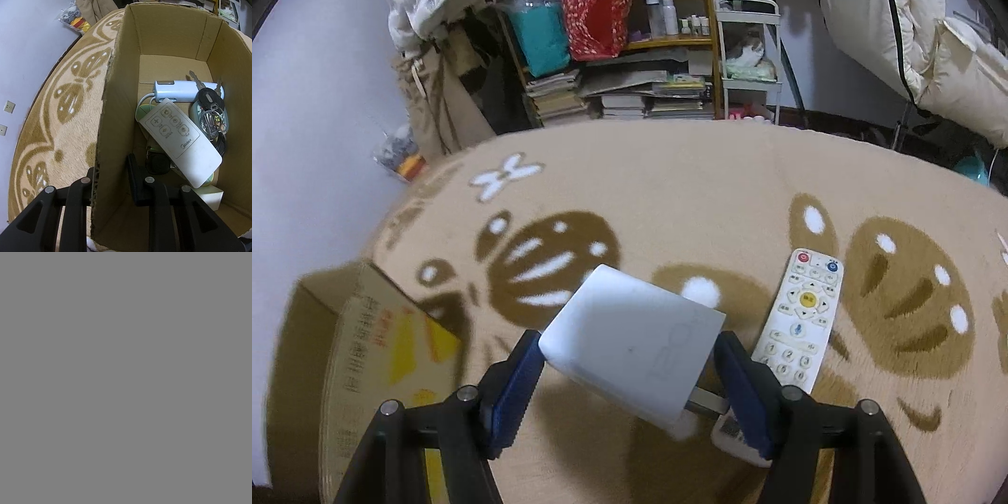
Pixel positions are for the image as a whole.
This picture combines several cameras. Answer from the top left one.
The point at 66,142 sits 19cm from the camera.
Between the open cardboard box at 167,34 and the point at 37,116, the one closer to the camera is the open cardboard box at 167,34.
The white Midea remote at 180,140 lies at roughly 12cm from the camera.
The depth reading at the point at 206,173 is 10cm.
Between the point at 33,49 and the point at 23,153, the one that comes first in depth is the point at 23,153.
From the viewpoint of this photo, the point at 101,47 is 25cm away.
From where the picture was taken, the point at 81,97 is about 21cm away.
